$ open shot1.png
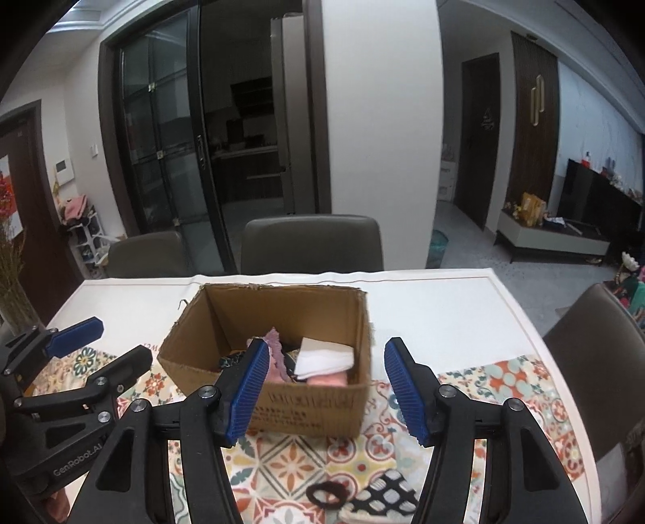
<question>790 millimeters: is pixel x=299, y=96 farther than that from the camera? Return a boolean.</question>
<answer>true</answer>
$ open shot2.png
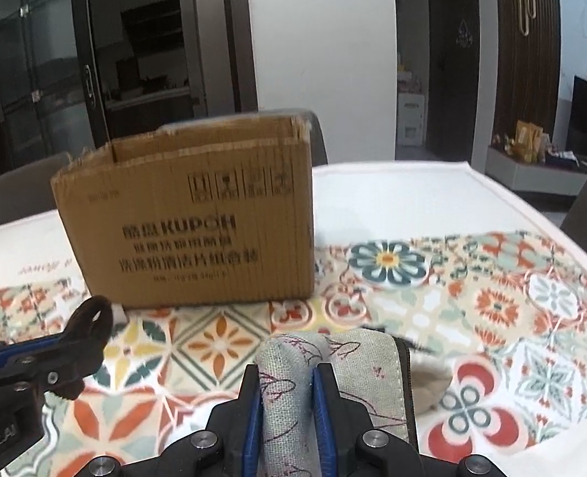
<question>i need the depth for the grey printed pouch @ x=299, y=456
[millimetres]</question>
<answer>83 millimeters</answer>
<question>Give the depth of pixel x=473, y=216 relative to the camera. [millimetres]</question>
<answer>469 millimeters</answer>
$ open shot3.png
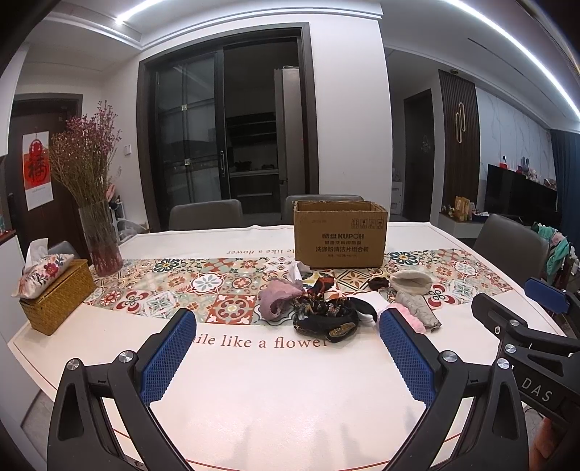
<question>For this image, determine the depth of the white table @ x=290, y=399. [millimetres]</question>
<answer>251 millimeters</answer>
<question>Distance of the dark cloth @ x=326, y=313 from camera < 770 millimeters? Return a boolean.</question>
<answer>true</answer>
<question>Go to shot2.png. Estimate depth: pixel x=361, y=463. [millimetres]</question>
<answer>65 millimeters</answer>
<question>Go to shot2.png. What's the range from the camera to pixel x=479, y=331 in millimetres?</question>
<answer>271 millimeters</answer>
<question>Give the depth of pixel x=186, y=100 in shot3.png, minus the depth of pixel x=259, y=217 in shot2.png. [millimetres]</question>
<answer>1217 millimeters</answer>
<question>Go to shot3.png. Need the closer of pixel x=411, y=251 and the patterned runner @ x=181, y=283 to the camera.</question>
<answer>the patterned runner @ x=181, y=283</answer>
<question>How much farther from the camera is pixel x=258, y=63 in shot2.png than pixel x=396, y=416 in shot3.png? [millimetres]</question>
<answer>1058 millimeters</answer>
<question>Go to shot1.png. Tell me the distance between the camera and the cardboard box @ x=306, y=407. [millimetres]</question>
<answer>226 millimeters</answer>
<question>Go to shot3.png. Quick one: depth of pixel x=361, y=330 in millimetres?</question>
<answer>363 millimeters</answer>
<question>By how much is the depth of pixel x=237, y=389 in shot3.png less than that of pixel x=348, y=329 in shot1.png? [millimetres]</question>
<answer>93 millimeters</answer>
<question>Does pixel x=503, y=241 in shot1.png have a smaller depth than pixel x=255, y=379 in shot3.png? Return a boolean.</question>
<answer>false</answer>
